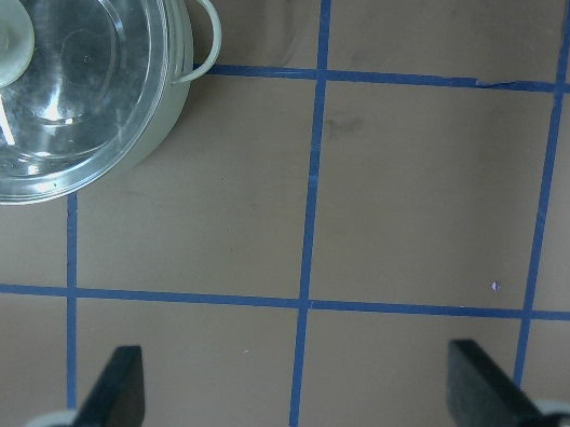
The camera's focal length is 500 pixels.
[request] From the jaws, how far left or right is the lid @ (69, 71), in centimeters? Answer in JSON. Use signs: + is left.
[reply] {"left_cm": 15.8}
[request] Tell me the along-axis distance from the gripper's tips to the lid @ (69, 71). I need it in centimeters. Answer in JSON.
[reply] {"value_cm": 24.4}
